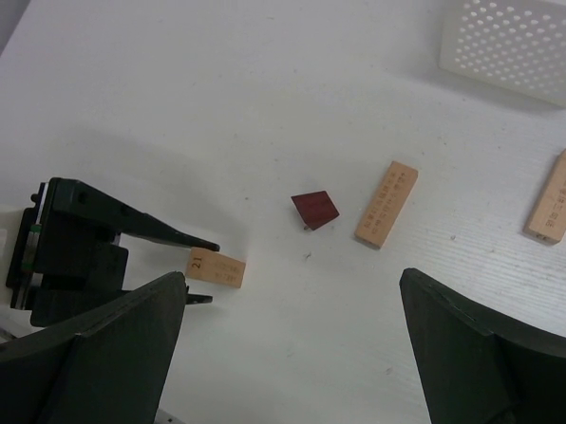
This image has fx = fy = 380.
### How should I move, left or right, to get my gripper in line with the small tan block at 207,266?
The small tan block at 207,266 is positioned to the gripper's left.

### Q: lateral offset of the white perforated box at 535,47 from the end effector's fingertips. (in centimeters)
Measured sideways from the fingers, the position of the white perforated box at 535,47 is 17.7 cm to the right.

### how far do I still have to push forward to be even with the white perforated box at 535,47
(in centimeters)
Depth-wise, along the approach, the white perforated box at 535,47 lies in front of the fingers by 20.0 cm.

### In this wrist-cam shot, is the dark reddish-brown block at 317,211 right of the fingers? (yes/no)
yes

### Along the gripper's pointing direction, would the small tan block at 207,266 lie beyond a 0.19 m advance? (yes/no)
no

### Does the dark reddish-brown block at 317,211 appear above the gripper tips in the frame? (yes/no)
Yes.

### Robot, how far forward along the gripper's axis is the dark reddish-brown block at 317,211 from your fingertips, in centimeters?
Along the gripper's pointing direction, the dark reddish-brown block at 317,211 lies ahead of the fingertips by 15.0 cm.

